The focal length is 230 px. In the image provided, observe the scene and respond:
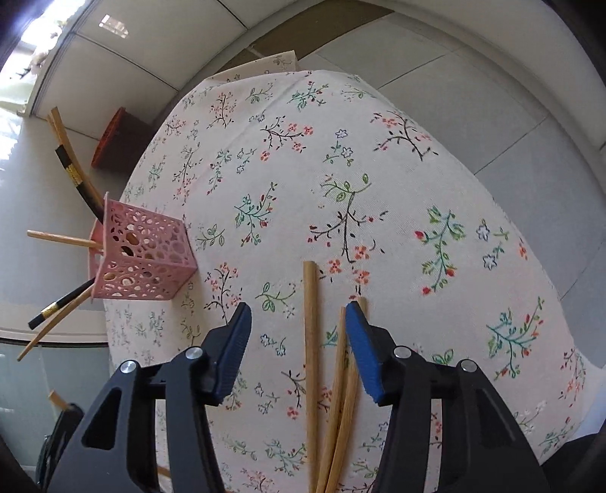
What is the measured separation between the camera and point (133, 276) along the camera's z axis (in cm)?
16.8

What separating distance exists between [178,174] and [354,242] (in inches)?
9.37

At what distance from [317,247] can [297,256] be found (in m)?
0.016

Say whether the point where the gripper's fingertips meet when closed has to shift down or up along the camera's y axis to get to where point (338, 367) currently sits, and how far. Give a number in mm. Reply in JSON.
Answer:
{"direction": "down", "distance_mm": 40}

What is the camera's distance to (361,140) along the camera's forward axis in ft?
0.510

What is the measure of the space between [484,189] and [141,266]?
0.876ft

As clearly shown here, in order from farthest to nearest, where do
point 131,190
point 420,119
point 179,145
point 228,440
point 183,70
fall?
point 183,70 > point 420,119 > point 131,190 > point 179,145 > point 228,440

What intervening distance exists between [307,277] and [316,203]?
0.053m

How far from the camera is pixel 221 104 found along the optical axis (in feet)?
0.781

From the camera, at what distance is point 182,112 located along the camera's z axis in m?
0.278

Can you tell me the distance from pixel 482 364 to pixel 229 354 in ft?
0.470

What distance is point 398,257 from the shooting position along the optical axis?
134mm

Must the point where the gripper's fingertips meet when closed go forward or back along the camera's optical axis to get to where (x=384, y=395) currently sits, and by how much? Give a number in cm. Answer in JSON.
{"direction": "back", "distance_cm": 7.2}

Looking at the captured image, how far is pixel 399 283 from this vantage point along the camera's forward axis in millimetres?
132

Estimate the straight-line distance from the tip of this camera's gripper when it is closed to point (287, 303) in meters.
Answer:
0.037

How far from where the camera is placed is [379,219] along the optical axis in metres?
0.143

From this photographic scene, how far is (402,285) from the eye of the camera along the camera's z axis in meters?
0.131

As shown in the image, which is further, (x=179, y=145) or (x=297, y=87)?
(x=179, y=145)

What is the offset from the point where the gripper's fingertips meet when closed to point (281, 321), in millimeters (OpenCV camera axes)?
(-14, 15, 36)

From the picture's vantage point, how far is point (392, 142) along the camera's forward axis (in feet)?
0.470

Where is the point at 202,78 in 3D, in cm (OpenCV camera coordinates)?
(-42.6, -75.8, 75.7)

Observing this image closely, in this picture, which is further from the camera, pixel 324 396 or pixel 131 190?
pixel 131 190

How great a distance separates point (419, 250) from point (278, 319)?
0.358 feet

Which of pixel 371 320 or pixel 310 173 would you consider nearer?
pixel 371 320

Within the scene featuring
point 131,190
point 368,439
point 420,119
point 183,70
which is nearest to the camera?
point 368,439

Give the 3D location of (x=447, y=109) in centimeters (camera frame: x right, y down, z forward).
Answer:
(31.0, -29.5, 34.9)

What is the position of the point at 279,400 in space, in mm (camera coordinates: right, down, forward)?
(-16, 118, 157)
